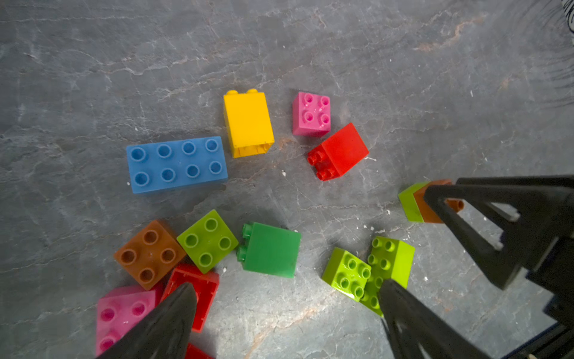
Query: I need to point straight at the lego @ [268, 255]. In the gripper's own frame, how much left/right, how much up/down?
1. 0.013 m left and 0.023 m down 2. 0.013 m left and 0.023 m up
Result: 1
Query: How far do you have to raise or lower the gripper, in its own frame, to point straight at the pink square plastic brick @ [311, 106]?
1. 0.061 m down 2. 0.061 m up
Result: 2
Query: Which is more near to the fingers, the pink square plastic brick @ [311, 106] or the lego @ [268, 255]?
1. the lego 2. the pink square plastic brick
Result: 1
